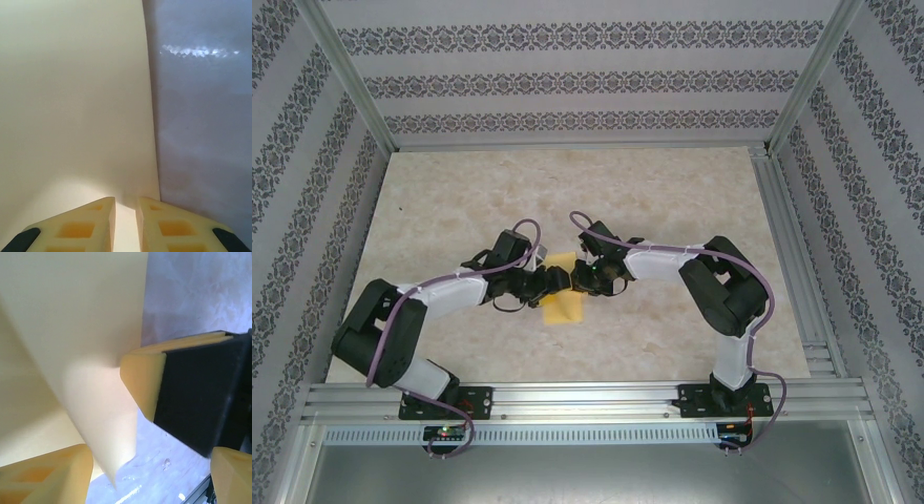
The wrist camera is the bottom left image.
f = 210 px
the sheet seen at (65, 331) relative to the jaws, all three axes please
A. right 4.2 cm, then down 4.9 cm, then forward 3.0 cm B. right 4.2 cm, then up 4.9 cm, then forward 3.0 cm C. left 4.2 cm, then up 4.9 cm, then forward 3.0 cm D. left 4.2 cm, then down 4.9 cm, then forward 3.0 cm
C.
